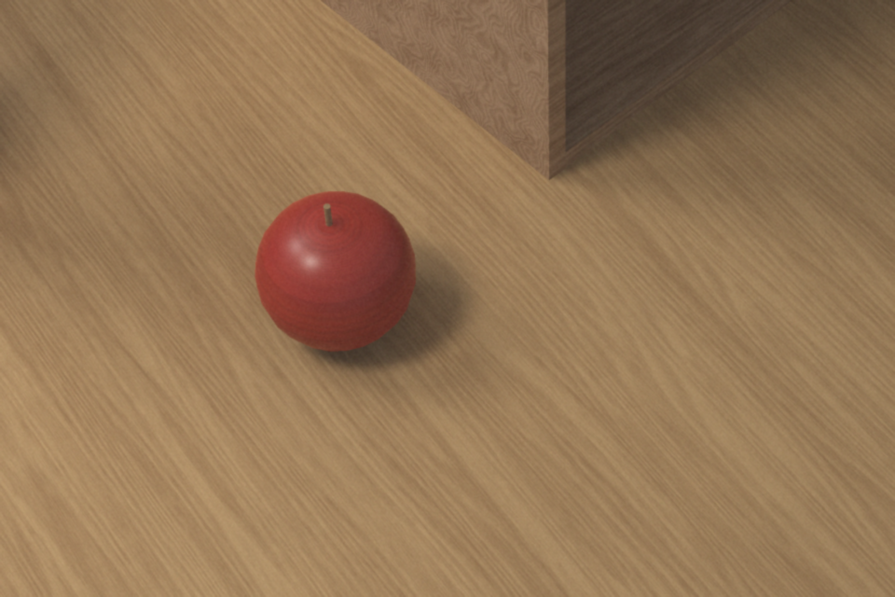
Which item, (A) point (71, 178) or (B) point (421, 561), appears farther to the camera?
(A) point (71, 178)

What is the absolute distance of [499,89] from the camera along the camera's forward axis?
86.7 cm

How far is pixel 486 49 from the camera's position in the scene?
2.809 feet

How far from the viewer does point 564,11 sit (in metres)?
0.810

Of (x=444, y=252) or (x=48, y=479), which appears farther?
(x=444, y=252)

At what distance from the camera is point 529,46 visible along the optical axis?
82.8 centimetres

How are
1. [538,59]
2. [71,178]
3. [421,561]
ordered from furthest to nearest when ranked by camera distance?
[71,178], [538,59], [421,561]

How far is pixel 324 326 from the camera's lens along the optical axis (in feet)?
2.614

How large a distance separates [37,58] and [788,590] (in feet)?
1.321

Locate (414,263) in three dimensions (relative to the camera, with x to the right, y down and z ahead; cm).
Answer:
(-1.3, -1.3, 81.4)

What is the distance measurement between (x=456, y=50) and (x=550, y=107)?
55 millimetres

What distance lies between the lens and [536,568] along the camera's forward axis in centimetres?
76.9

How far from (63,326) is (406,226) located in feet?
0.464

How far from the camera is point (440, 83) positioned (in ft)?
2.966

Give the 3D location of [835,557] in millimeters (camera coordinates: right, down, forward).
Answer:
(138, 92, 766)

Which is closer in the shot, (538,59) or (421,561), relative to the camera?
(421,561)

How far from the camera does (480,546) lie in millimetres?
775

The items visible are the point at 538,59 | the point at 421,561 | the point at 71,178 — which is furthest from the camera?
the point at 71,178

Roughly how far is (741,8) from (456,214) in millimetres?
160

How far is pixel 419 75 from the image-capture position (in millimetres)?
914

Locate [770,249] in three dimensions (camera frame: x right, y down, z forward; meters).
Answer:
(0.128, -0.019, 0.852)

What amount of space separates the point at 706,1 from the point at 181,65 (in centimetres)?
22.7

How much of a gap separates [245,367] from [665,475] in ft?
0.546
